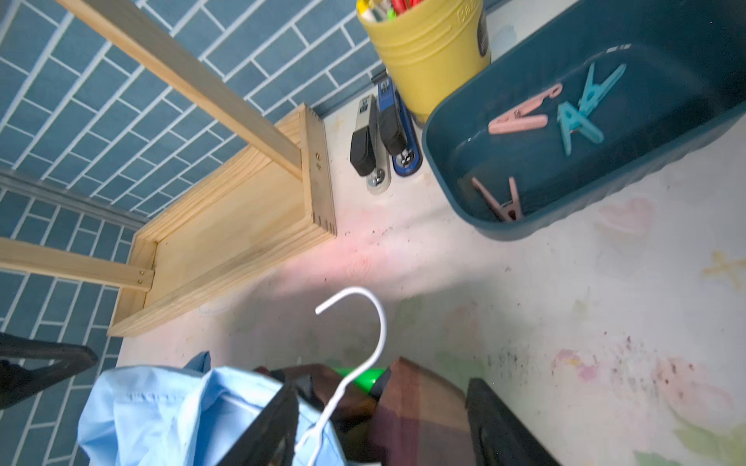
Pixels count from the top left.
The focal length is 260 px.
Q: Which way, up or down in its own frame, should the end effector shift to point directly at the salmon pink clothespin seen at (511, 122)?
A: up
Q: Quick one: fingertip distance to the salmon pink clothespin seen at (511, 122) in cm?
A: 31.4
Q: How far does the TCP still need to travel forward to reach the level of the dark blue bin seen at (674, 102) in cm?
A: 20.9
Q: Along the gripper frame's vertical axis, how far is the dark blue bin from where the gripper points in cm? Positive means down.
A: -8.8
